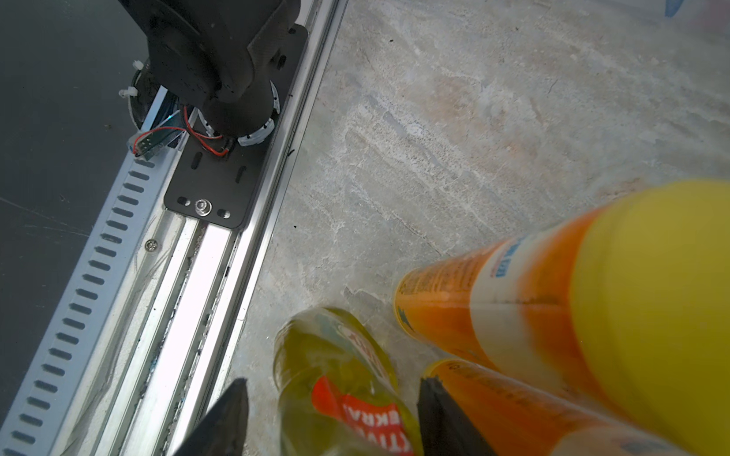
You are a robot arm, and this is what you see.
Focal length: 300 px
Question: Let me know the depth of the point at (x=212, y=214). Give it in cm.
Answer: Its depth is about 23.9 cm.

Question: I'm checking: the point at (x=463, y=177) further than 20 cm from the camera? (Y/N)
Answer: Y

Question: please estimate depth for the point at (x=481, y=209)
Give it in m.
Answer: The camera is 0.281 m from the point at (x=481, y=209).

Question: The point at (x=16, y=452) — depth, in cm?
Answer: Estimated at 19.1 cm.

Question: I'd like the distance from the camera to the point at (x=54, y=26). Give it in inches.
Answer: 10.2 in, roughly.

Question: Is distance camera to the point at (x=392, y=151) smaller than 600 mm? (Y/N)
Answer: Y

